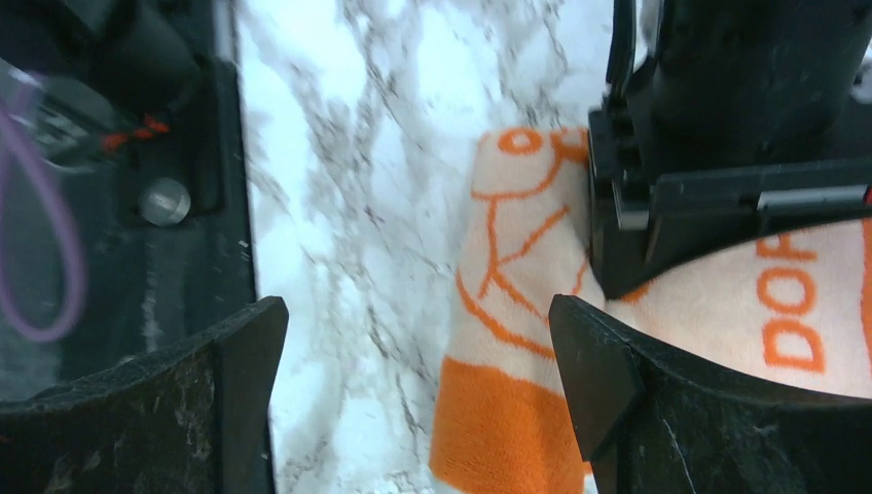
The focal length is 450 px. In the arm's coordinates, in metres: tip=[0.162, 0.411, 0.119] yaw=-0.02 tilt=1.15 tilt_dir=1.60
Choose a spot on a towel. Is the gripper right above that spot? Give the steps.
Towel: at (764, 306)
Where the gripper would land: (444, 332)
Error right in the image ≈ 0.159 m
Error up in the image ≈ 0.008 m
Image right, in the arm's axes = (cos(yaw), sin(yaw)) = (cos(-0.02), sin(-0.02)) = (1.000, -0.020)
Image up, in the arm's axes = (-sin(yaw), cos(yaw)) = (0.020, 1.000)
Move = error right × image right + error up × image up = 0.159 × (1.000, -0.020) + 0.008 × (0.020, 1.000) = (0.159, 0.005) m
Target = tip + move = (0.162, 0.411) + (0.159, 0.005) = (0.321, 0.416) m
Distance to move = √(0.159² + 0.005²) = 0.159 m
Lined up (within 0.02 m)? 0.159 ≥ 0.02, so no
